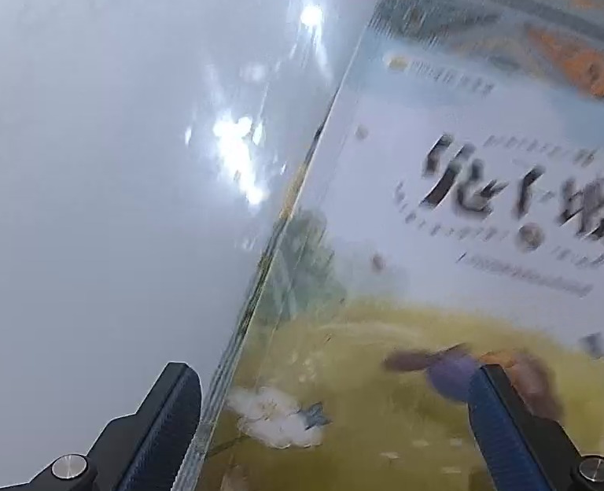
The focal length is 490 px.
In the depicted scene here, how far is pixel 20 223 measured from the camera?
0.621 ft

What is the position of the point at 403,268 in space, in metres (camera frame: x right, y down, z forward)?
(0.036, 0.008, 0.170)

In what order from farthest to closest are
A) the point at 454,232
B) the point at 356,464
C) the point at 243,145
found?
the point at 243,145
the point at 454,232
the point at 356,464

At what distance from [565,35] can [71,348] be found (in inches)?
11.18

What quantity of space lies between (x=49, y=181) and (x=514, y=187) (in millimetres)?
201

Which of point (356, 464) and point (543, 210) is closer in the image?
point (356, 464)

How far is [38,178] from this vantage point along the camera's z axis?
198 millimetres

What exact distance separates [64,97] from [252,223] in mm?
126

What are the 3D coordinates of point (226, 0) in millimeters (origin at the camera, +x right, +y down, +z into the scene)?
(-42, -132, 236)

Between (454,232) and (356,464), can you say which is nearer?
(356,464)

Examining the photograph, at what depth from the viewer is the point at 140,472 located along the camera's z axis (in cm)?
7.7

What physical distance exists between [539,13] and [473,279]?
0.561 feet

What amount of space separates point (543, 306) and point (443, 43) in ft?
0.445

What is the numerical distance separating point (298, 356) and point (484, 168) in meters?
0.106

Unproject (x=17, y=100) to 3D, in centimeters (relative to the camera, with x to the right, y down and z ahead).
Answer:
(-15.4, -7.7, 21.9)

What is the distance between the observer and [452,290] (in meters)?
0.166

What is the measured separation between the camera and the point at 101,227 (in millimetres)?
186

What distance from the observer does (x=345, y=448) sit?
0.481 ft

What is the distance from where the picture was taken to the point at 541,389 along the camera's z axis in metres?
0.150

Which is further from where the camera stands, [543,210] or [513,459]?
[543,210]

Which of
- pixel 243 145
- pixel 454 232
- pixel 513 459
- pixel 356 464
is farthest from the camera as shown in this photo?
pixel 243 145

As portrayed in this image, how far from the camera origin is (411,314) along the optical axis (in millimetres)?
164

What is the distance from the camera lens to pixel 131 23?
235 millimetres
